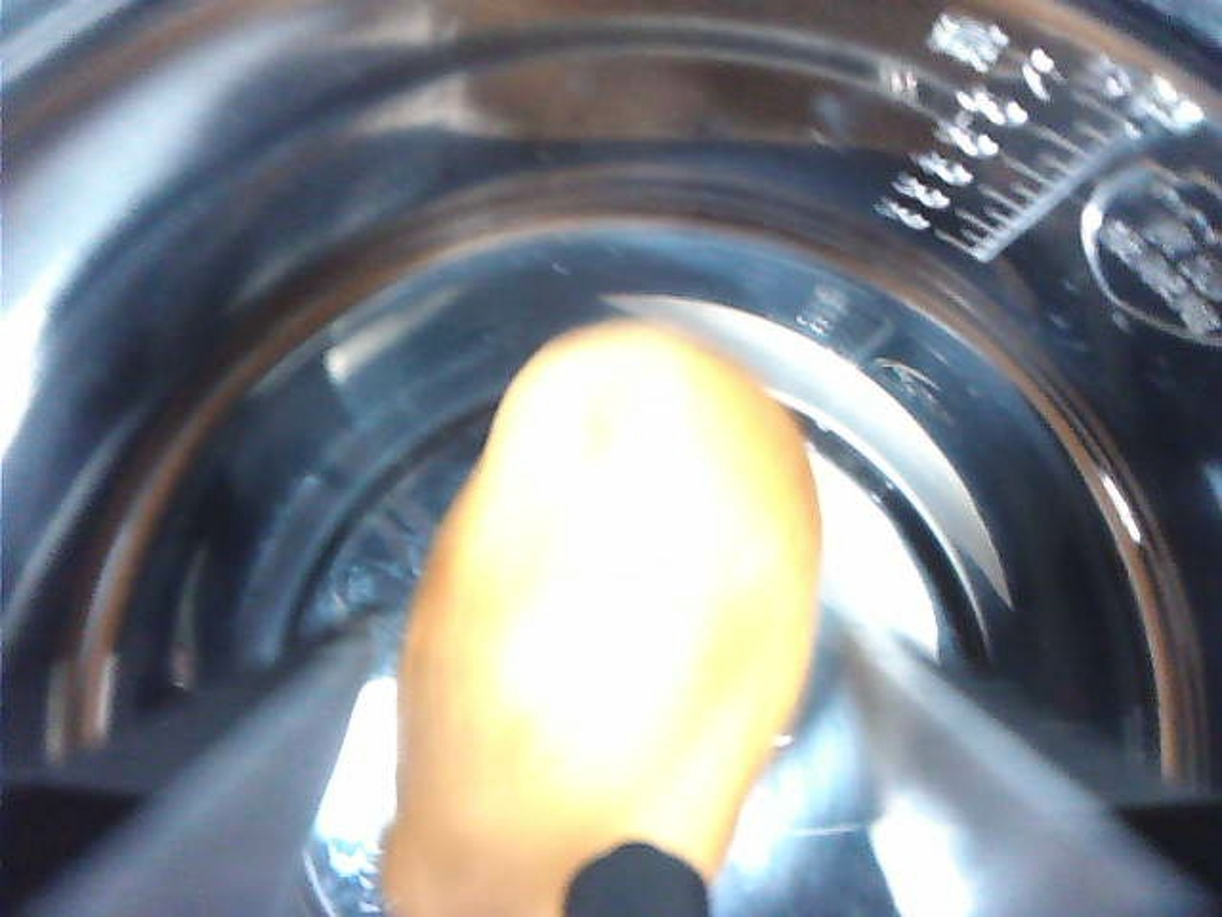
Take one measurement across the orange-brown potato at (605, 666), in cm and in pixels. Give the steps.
Actual size ≈ 7.6 cm
Endpoints: (589, 865), (635, 321)
Size in the image = sqrt((635 - 589)^2 + (865 - 321)^2) = 546 px
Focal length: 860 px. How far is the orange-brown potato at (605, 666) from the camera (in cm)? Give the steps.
Depth = focal length * actual size / size in the image = 860 * 7.6 / 546 = 12.0 cm
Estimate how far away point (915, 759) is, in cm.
10.7
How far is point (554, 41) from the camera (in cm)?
10.6
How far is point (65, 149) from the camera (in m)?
0.100
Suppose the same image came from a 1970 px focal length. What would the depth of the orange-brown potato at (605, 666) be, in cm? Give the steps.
Depth = focal length * actual size / size in the image = 1970 * 7.6 / 546 = 27.4 cm
